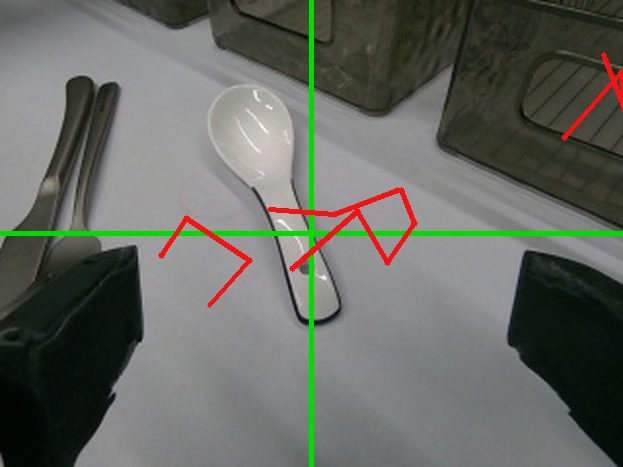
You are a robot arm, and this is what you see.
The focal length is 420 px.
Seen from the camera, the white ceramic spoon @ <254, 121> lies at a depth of 21.6 cm.
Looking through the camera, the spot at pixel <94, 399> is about 6.8 cm away.
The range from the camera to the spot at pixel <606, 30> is 14.8 cm.
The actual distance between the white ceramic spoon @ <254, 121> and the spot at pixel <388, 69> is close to 7.4 cm.
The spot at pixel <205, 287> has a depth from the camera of 16.8 cm.
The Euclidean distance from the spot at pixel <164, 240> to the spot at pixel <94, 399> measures 12.2 cm.
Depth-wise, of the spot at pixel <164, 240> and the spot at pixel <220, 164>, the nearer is the spot at pixel <164, 240>.
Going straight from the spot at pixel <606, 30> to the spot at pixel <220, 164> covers 16.4 cm.
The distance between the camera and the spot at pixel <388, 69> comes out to 22.1 cm.
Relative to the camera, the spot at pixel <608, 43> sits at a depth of 15.0 cm.
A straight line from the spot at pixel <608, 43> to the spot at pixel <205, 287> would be 16.8 cm long.
